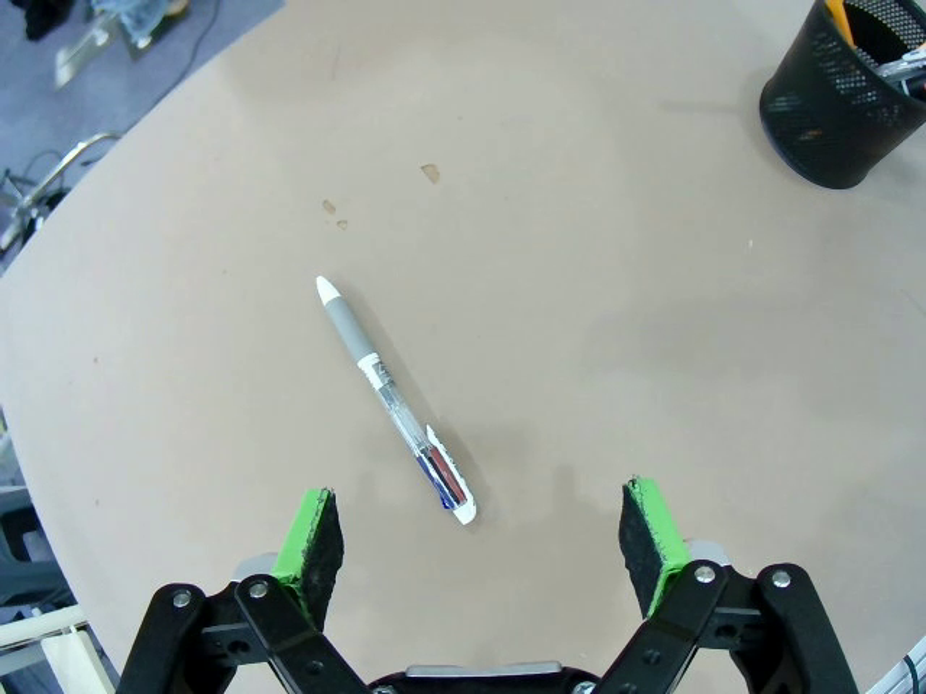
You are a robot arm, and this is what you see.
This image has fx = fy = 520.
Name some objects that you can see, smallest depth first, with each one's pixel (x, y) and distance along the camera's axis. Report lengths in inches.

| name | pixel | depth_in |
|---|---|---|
| black mesh pen holder | [826, 110] | 7.3 |
| multicolor ballpoint pen | [428, 451] | 9.5 |

